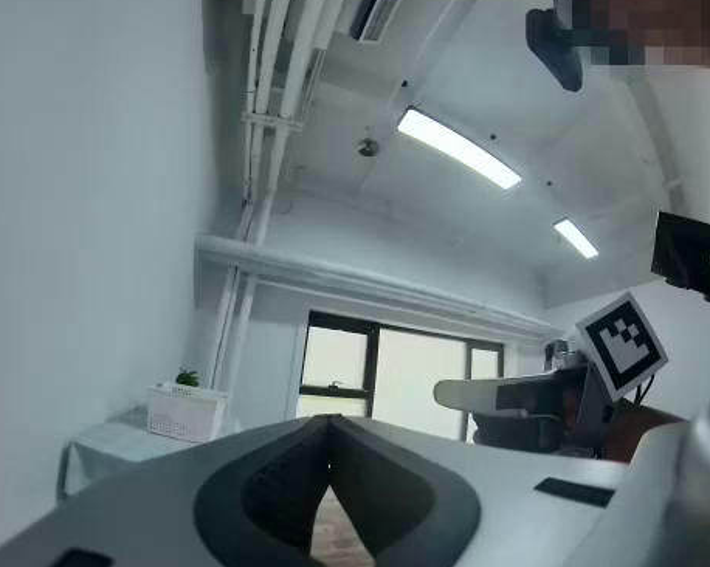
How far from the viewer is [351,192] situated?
2.985m

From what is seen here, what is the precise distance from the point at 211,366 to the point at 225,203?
1.695 meters

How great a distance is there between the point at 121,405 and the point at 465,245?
14.261ft

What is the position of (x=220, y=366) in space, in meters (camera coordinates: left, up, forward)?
(1.147, -0.712, 1.737)

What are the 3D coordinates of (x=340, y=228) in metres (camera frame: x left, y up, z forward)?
(0.169, 0.659, 2.757)

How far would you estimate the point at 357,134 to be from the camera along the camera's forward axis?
222.7 centimetres

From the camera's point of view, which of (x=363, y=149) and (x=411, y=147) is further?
(x=411, y=147)

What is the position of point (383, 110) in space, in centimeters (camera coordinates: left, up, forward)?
(-28.1, 152.5, 183.5)

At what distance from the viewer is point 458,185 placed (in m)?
2.754

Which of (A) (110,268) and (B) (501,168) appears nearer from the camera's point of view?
(A) (110,268)

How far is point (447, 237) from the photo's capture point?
3463 millimetres

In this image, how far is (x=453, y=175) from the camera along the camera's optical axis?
2627 millimetres

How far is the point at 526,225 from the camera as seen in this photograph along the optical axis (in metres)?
3.241

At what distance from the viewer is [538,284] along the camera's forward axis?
14.628ft

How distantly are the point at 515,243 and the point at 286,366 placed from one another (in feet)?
13.444

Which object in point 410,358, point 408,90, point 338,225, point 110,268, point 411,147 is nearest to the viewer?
point 110,268

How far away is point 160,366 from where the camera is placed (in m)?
1.275

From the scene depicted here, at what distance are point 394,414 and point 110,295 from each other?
3.076 m

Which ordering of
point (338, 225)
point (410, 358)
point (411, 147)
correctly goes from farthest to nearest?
1. point (410, 358)
2. point (338, 225)
3. point (411, 147)

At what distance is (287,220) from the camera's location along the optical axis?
2.503 meters

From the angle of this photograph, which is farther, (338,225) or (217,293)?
(338,225)

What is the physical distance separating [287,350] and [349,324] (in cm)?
90.4

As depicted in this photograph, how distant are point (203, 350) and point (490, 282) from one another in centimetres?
412.5
